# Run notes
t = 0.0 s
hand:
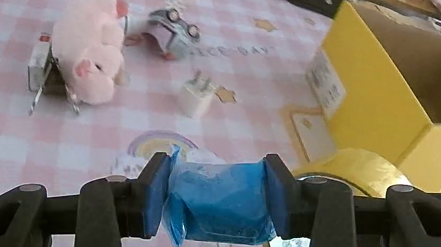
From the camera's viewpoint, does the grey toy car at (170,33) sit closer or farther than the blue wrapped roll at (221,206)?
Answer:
farther
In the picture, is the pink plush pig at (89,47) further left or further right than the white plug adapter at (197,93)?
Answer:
left
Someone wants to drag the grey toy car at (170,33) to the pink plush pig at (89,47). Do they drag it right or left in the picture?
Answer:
left
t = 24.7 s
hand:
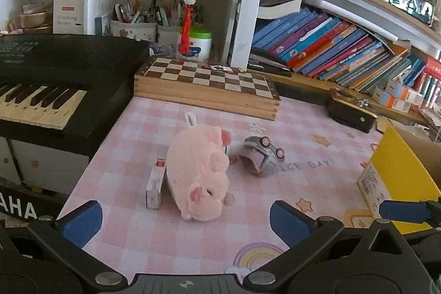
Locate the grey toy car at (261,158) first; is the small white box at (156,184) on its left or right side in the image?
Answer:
left
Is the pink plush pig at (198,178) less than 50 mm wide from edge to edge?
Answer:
no
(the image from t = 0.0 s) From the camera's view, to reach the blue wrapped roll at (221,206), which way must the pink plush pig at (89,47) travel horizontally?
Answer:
right
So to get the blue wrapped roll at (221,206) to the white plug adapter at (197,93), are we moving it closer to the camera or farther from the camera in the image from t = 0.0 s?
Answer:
farther
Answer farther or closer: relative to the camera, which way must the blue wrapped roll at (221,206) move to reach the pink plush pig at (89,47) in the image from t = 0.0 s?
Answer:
farther
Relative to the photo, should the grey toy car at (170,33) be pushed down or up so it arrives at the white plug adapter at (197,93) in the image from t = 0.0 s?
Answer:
down
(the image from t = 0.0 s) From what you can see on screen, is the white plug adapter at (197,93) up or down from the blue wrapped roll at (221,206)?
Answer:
up
